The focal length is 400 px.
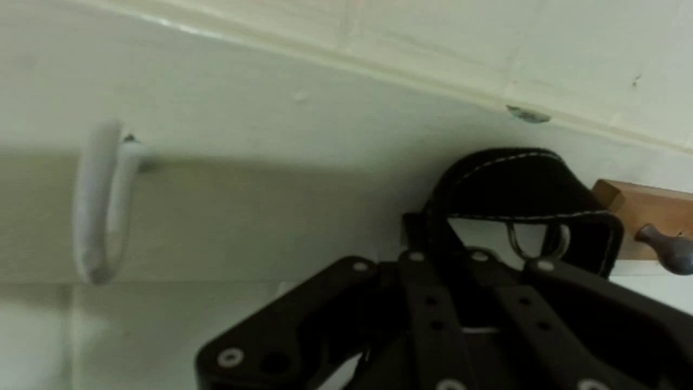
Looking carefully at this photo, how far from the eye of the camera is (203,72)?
0.12 m

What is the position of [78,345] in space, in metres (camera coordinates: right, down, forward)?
(-0.109, 0.060, 0.160)

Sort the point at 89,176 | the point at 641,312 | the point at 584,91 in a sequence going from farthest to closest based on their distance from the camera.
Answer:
the point at 584,91, the point at 89,176, the point at 641,312

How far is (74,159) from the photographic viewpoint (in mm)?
117

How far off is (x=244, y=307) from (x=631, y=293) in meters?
0.15

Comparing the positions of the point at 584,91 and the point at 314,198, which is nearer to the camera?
the point at 314,198

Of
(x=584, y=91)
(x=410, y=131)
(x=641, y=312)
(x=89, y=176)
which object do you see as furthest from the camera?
(x=584, y=91)

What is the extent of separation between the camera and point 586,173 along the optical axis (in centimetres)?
19.8

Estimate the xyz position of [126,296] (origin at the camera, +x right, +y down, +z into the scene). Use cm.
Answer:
(-8.8, 3.9, 15.6)

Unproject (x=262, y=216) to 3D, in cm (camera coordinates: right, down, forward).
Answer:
(-3.3, 0.8, 14.9)

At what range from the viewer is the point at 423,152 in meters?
0.16

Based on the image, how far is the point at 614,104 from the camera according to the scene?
20.3 centimetres

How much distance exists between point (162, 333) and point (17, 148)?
0.10 metres

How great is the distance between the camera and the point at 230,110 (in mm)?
123

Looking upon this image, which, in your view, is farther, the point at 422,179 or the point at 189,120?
the point at 422,179

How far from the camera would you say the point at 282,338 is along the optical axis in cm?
9.0

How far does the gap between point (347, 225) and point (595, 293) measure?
9.0 centimetres

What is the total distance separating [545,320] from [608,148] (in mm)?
144

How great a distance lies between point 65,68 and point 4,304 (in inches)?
3.59

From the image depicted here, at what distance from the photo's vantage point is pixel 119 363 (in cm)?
17.3

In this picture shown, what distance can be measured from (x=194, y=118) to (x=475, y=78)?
0.11 m

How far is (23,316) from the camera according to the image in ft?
0.47
